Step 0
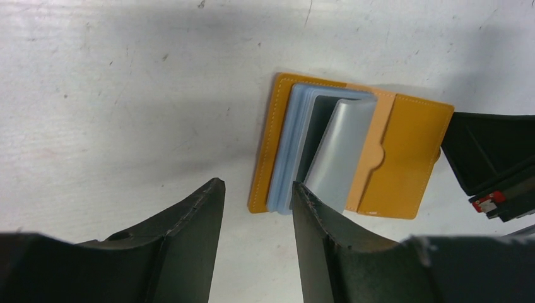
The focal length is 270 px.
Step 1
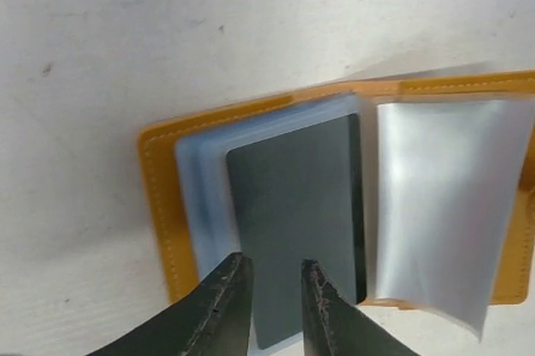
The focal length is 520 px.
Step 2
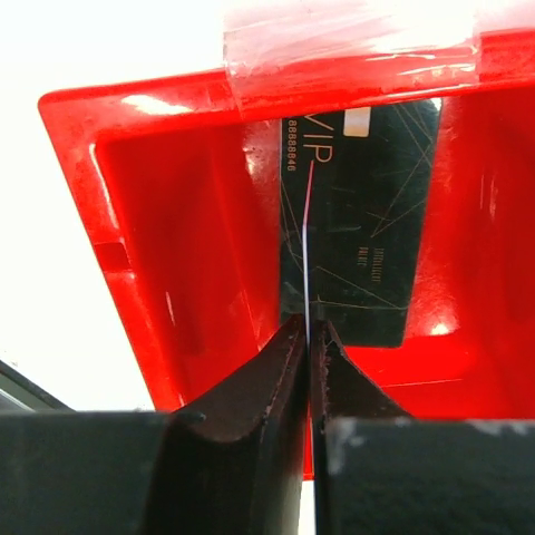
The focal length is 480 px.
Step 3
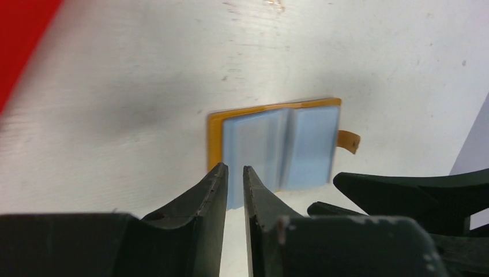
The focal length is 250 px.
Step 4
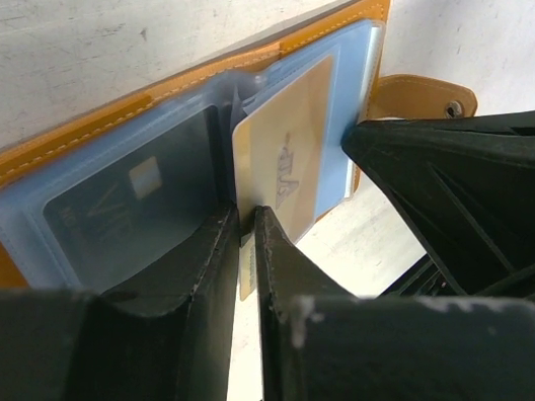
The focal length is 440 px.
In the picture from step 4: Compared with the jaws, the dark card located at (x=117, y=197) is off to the left.
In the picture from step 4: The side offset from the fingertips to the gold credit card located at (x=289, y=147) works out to fifteen millimetres right.
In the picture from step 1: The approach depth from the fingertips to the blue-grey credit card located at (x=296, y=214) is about thirty-eight millimetres.
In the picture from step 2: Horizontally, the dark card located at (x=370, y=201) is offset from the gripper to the right.
